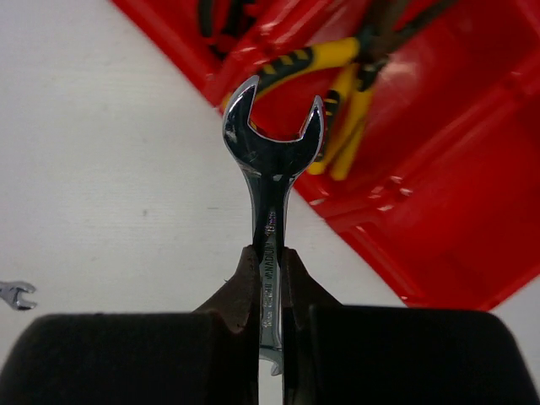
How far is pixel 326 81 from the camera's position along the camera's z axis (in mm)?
259

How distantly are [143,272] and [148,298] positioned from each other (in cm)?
2.9

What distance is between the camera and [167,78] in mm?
265

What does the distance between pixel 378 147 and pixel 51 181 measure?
0.922ft

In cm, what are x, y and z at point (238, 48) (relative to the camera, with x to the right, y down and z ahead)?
(-2.1, -9.1, 19.3)

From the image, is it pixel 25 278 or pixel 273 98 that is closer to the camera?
pixel 273 98

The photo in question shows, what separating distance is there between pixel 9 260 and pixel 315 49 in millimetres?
333

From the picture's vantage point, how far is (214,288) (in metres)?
0.319

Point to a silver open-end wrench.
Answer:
(270, 160)

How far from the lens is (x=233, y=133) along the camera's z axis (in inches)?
4.53

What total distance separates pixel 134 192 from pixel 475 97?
26.8 centimetres

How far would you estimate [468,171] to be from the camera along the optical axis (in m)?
0.280

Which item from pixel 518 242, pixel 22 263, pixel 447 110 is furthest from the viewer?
pixel 22 263

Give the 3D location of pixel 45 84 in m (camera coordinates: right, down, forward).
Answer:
(-0.186, -0.097, 0.267)

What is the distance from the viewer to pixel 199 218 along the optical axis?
0.979 ft

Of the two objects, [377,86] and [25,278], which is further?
[25,278]

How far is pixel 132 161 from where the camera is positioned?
284 mm

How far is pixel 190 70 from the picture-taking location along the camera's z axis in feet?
0.761
